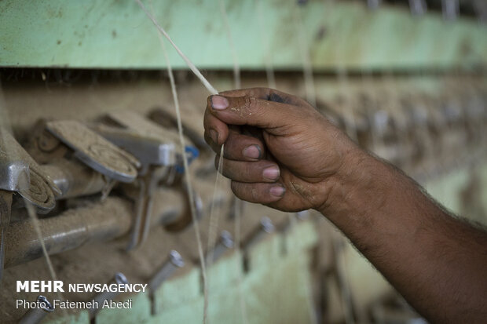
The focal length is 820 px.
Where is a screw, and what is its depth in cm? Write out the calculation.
Position in the image: (108, 293)
Edge pixels: (89, 317), (124, 274)
Size in pixels = √((124 − 89)² + (317 − 274)²) = 55 px
Actual size ≈ 5.0 cm
Distance from the camera = focal length × actual size ÷ size in pixels = 820 × 5.0 ÷ 55 = 74.5 cm
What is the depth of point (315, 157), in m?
0.72
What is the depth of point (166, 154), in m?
0.80
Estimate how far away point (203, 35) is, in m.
0.98
